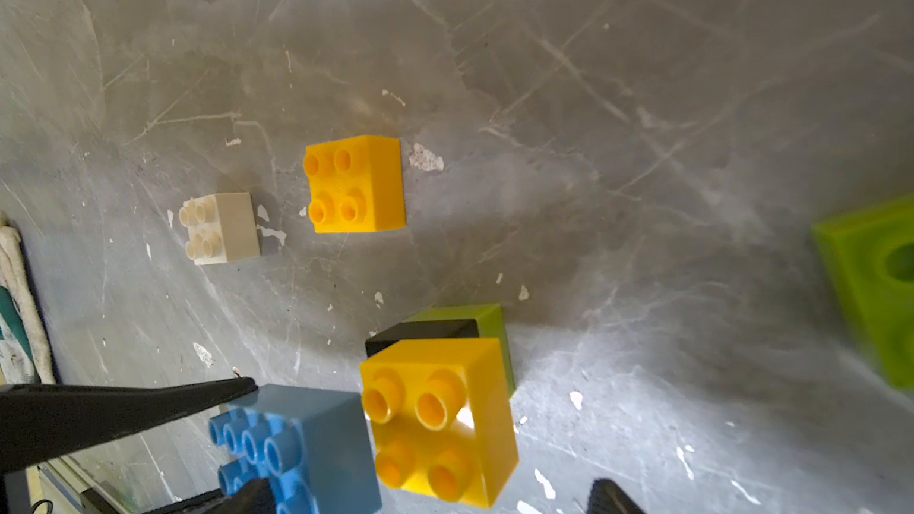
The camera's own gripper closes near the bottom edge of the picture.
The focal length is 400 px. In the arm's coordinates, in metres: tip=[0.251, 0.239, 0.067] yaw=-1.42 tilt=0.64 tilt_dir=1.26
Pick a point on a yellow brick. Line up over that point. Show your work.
Yellow brick: pixel (438, 419)
Going straight down, the gripper lands at: (428, 497)
Gap right in the picture ~ 0.003 m
Gap up in the picture ~ 0.021 m
Picture right, in the arm's axes = (cos(yaw), sin(yaw)) = (cos(-1.42), sin(-1.42)) = (0.150, -0.989)
Picture up, in the arm's axes = (-sin(yaw), cos(yaw)) = (0.989, 0.150)
Move = gap right * picture right + gap up * picture up = 0.003 * (0.150, -0.989) + 0.021 * (0.989, 0.150) = (0.021, 0.000) m
New position = tip + move = (0.251, 0.239) + (0.021, 0.000) = (0.272, 0.239) m
Length of the move = sqrt(0.021**2 + 0.000**2) = 0.021 m
Lined up before moving (within 0.02 m)? 0.021 >= 0.02, so no
